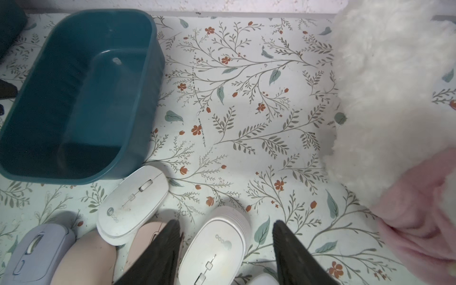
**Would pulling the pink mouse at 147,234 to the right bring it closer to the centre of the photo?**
yes

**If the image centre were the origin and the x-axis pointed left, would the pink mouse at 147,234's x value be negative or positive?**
positive

